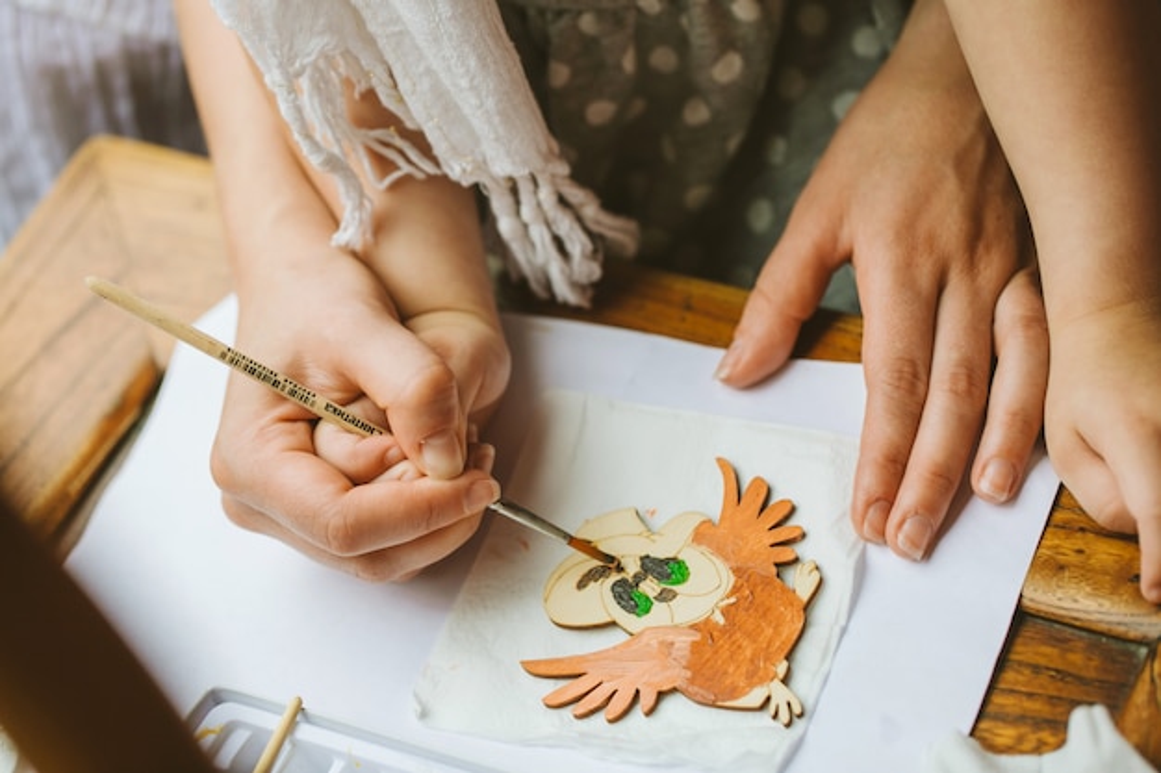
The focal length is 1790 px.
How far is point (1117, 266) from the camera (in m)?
0.489
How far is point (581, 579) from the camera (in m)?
0.511
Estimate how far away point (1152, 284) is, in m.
0.488
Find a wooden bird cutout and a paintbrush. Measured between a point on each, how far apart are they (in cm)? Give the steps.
Wooden bird cutout: pixel (685, 608), depth ≈ 50.0 cm
Paintbrush: pixel (312, 399), depth ≈ 49.9 cm
Difference in the image plane ≈ 11.9 cm
Depth difference = 50.0 − 49.9 = 0.1 cm
Distance = √(difference in the image plane² + depth difference²) = √(11.9² + 0.1²) = 11.9 cm
